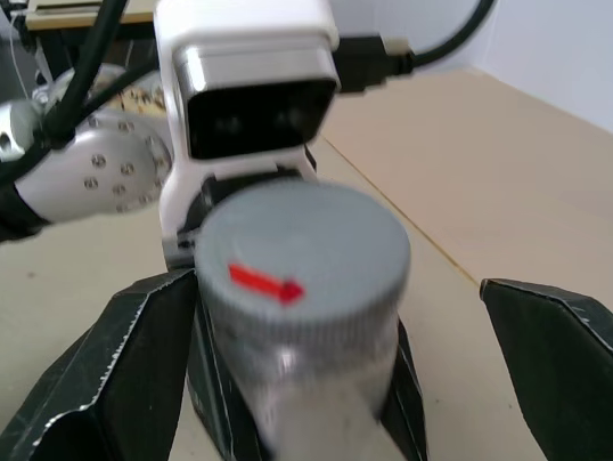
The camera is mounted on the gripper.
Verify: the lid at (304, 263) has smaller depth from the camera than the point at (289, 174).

Yep

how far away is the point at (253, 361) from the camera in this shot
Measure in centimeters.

9.0 centimeters

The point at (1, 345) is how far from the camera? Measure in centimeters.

32.9 centimeters

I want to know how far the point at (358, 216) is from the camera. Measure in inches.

4.2 inches

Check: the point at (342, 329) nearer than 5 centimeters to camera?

Nope

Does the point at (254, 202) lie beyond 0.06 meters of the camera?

Yep

